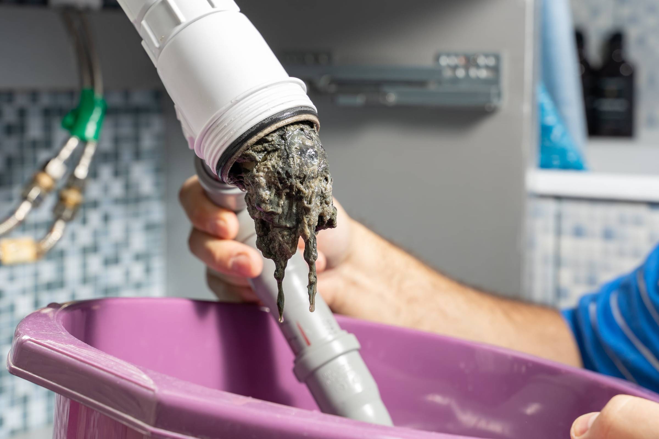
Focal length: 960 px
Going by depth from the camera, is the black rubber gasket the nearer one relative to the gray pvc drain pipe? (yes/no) Yes.
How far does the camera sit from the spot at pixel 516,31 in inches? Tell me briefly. Roughly 40.1 inches.
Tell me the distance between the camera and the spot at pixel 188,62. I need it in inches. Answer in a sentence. It's about 22.7 inches away.
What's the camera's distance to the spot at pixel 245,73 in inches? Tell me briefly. Around 22.5 inches.
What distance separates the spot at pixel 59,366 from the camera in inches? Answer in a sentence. It's 22.3 inches away.
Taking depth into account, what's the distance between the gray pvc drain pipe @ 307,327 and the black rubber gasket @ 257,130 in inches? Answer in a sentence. The distance is about 7.4 inches.
